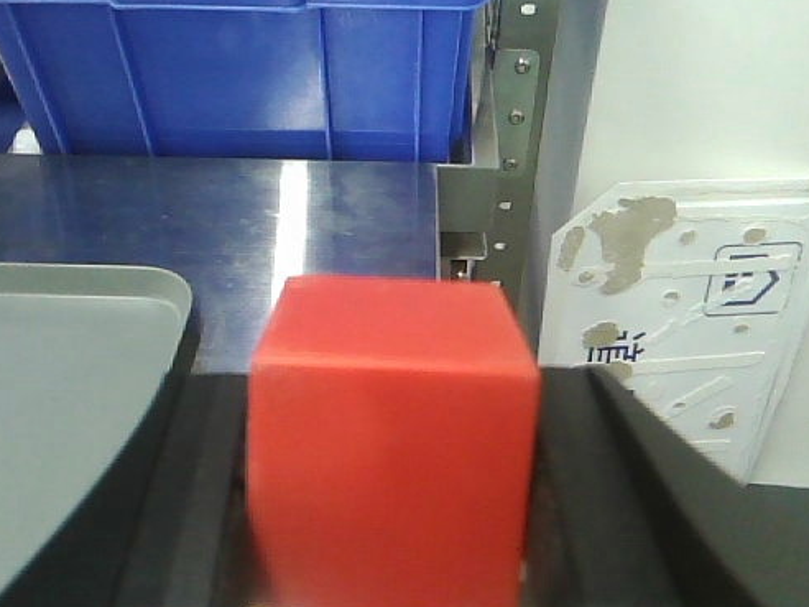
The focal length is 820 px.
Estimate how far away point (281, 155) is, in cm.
61.5
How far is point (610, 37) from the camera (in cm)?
77.7
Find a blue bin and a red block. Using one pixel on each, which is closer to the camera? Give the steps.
Blue bin: at (311, 38), depth ≈ 54.0 cm
Red block: at (395, 387), depth ≈ 8.3 cm
Comparison: 8.3 < 54.0
Closer to the camera: red block
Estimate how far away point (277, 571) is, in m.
0.080
